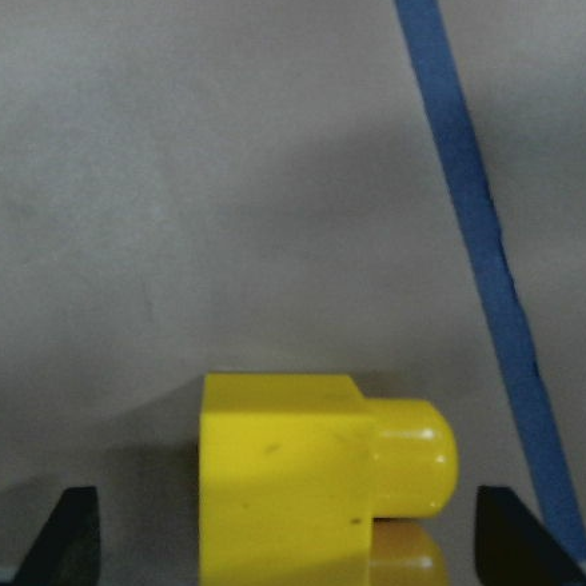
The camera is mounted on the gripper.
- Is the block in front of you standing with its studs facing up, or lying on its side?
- It is lying on its side.
- If I'm looking through this camera, how far away is the yellow block at (302, 486)?
- 13.2 cm
- For alignment with the yellow block at (302, 486), how should the TCP move sideways and vertically in the tool frame?
- right: 0.0 cm, up: 1.5 cm
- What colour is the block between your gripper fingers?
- yellow
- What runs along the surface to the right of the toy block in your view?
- a blue stripe
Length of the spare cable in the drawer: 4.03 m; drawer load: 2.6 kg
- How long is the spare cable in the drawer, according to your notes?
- The spare cable in the drawer is 4.03 m long.
